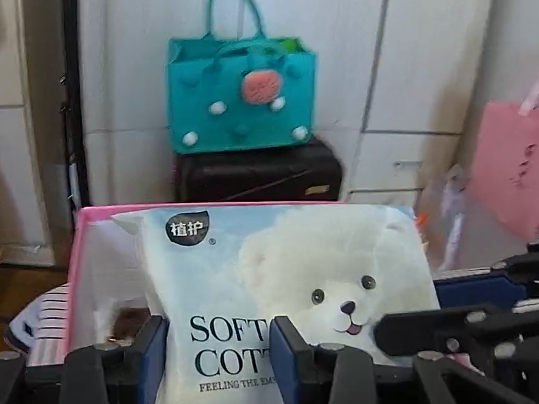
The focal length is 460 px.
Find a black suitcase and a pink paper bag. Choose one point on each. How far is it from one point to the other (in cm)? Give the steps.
Black suitcase: at (302, 171), depth ≈ 91.0 cm
Pink paper bag: at (528, 163), depth ≈ 82.9 cm
Gap in the image plane ≈ 51.9 cm
Depth gap = 91.0 - 82.9 = 8.1 cm
Distance = √(gap in the image plane² + depth gap²) = √(51.9² + 8.1²) = 52.5 cm
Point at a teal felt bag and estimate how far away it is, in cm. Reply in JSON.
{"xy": [241, 94], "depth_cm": 83.5}
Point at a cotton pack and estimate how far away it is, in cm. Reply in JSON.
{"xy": [224, 270], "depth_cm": 16.4}
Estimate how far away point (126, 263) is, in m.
0.324
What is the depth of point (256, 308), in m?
0.160
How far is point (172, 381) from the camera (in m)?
0.136
